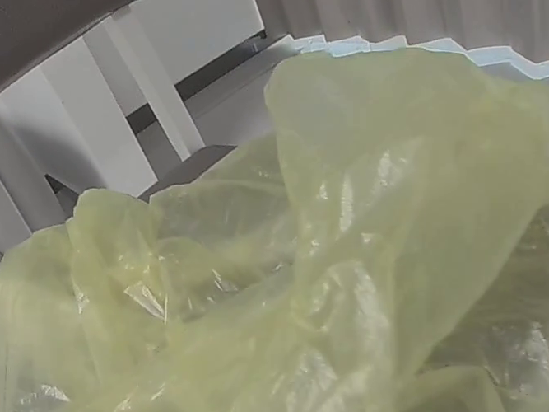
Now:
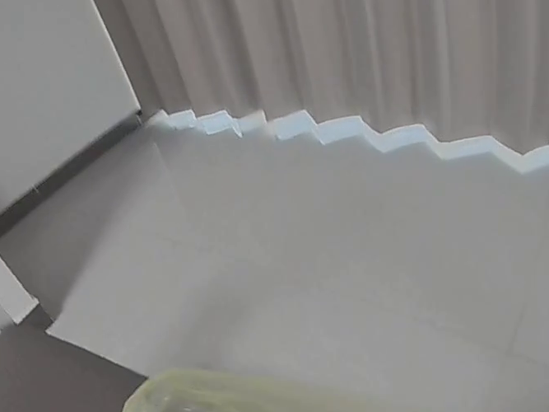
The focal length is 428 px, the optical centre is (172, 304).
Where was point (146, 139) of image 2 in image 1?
[267, 64]
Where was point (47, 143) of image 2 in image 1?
[170, 55]
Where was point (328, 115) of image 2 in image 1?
[476, 42]
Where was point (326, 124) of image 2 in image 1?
[473, 50]
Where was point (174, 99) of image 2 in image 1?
[302, 22]
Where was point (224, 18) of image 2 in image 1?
out of view
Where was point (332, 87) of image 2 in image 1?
[483, 11]
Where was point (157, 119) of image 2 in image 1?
[281, 44]
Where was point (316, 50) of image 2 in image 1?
out of view
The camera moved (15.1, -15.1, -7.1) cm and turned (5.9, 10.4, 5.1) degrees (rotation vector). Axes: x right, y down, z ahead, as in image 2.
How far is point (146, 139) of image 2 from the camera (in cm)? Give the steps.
Match in image 1: (267, 64)
Lens distortion: too large to triangulate
Depth by eye ~ 197.3 cm
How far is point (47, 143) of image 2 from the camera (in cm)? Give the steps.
Match in image 1: (170, 55)
Lens distortion: too large to triangulate
Depth by eye ~ 180.0 cm
